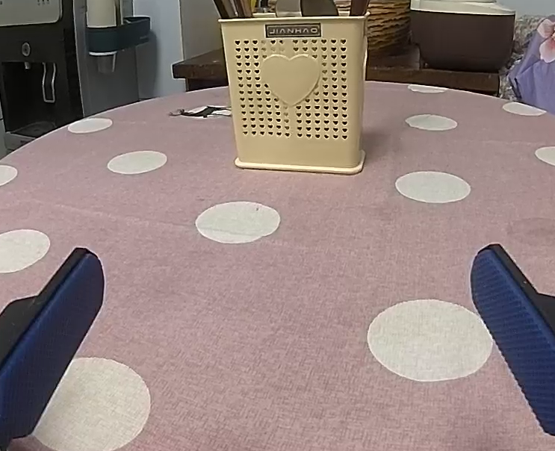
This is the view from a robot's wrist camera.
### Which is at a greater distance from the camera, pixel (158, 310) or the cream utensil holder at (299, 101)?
The cream utensil holder at (299, 101)

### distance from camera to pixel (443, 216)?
Around 366 millimetres

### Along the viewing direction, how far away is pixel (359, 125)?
Around 434 millimetres

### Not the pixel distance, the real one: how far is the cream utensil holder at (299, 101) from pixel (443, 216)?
Around 174 millimetres

